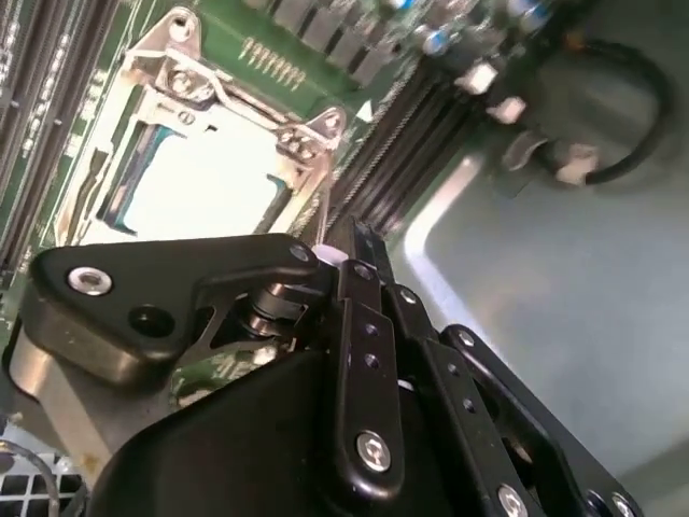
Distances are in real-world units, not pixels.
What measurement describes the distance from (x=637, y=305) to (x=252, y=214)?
0.132 m

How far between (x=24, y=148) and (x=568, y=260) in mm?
178

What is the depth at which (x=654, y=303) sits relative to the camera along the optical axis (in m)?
0.125

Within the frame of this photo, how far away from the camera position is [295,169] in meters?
0.158

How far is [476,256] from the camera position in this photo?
0.586 feet

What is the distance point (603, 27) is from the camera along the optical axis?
0.153m

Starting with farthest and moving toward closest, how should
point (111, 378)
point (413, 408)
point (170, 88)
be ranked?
point (170, 88), point (413, 408), point (111, 378)

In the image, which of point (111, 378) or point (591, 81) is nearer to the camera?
point (111, 378)

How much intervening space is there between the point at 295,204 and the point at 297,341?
2.80 inches

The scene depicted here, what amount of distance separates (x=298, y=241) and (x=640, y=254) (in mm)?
106

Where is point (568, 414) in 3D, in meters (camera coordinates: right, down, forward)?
(0.070, 0.049, 0.132)

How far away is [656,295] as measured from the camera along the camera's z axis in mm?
125

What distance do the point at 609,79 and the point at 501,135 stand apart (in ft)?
0.138

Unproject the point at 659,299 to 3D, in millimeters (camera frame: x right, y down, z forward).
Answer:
(93, 12, 125)

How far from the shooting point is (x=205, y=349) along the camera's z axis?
0.094 m

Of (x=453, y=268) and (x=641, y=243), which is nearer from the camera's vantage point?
(x=641, y=243)

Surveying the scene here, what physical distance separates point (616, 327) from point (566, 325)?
0.59 inches

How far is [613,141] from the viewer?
144 millimetres

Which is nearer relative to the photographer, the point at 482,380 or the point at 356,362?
the point at 356,362

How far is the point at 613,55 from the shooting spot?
14.5cm

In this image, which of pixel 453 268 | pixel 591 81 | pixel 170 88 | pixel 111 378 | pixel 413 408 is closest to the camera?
pixel 111 378

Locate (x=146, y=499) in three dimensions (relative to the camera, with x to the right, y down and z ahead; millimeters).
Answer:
(-23, 28, 49)

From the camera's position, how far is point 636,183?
138 mm
